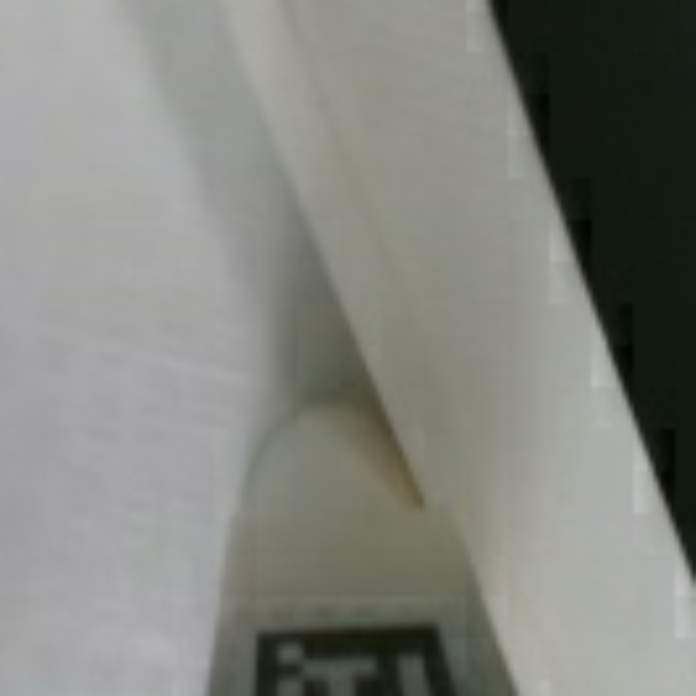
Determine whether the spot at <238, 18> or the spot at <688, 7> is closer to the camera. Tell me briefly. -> The nearer one is the spot at <238, 18>.
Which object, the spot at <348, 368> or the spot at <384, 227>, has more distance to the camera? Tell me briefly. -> I think the spot at <348, 368>.
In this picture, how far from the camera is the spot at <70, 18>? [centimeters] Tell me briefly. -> Estimated at 12.9 centimetres.
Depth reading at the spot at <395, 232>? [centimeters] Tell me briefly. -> That's 11.0 centimetres.
